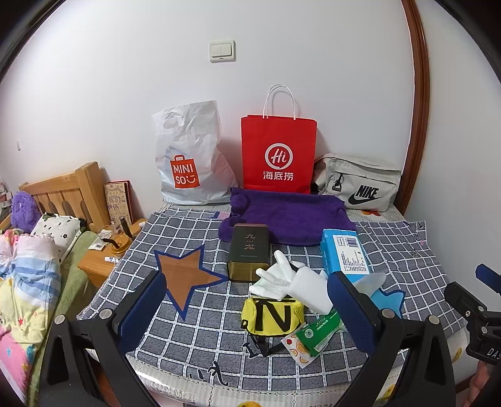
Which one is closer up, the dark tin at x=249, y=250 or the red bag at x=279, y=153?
the dark tin

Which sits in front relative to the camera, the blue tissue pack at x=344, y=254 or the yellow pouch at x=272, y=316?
the yellow pouch

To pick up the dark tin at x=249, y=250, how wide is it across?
7.8 centimeters

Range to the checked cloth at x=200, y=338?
27.0 centimeters

